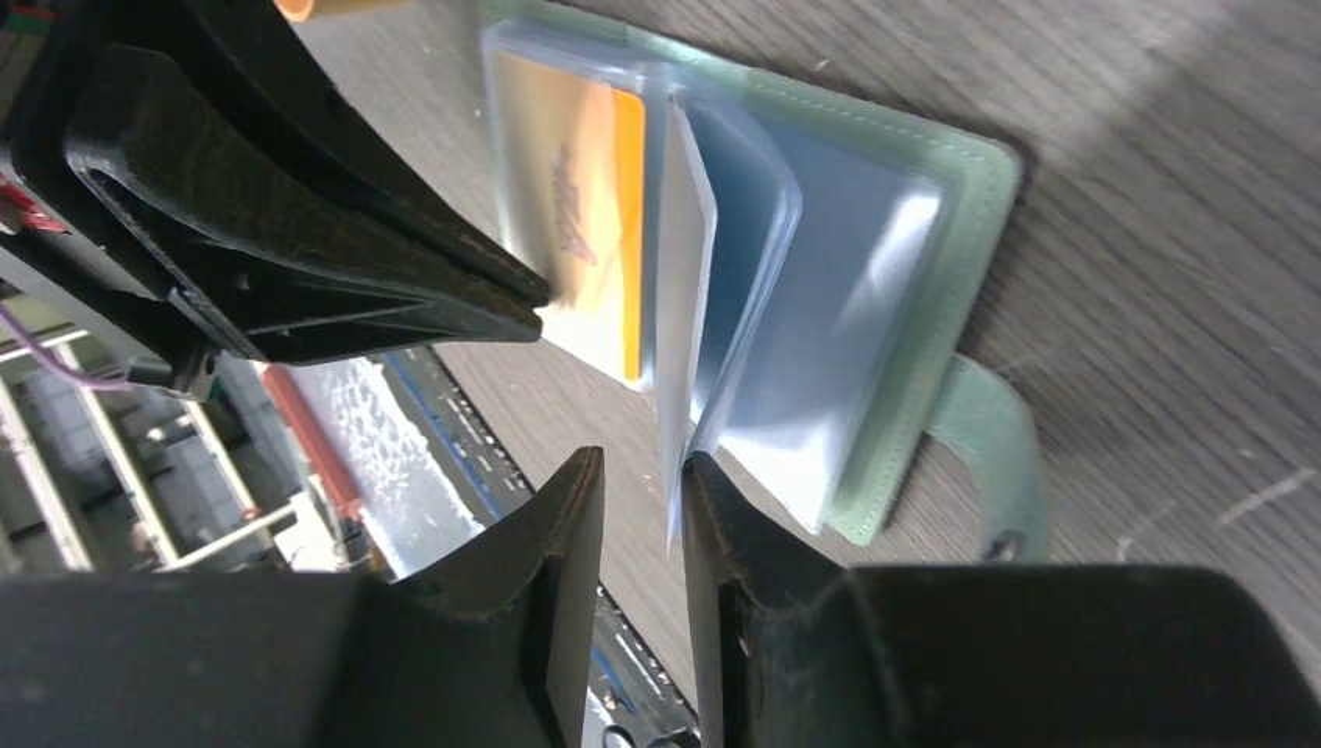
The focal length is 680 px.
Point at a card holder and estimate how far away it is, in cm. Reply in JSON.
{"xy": [860, 194], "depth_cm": 13.1}
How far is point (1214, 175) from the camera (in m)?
0.093
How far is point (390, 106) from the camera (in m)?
0.286
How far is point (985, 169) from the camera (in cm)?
11.4
